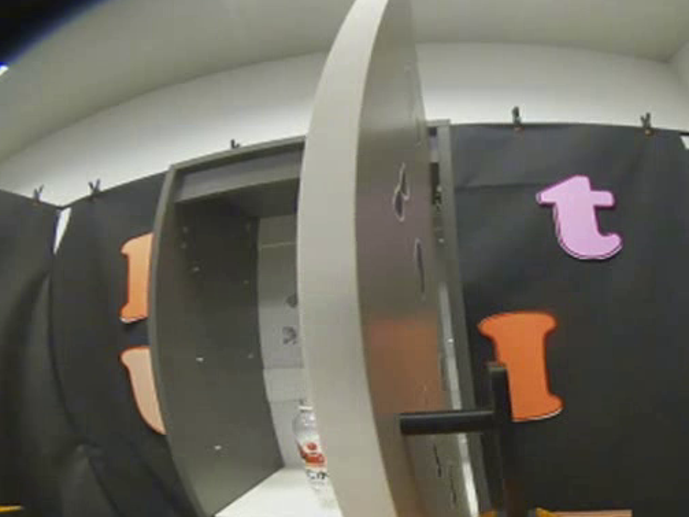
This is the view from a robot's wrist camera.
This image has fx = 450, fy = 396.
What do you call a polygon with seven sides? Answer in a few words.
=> A heptagon
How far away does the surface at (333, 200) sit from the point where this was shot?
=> 3.6 inches
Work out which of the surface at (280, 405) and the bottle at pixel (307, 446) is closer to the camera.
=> the bottle at pixel (307, 446)
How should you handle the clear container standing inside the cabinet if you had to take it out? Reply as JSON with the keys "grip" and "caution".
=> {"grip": "hold it gently around the sides and keep it upright", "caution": "avoid squeezing too hard or knocking it against the door"}
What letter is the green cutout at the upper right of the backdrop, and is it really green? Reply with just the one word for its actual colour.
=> Pink
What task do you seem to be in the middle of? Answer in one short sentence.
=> I seem to be opening or closing a cabinet door.
